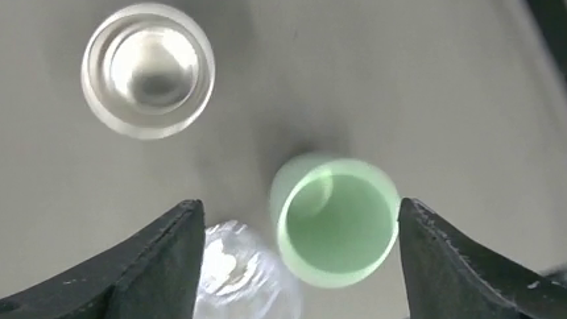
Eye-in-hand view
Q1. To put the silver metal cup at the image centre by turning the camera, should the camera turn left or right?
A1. Left.

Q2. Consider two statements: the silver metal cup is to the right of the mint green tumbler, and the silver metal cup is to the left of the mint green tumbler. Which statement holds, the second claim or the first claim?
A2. The second claim.

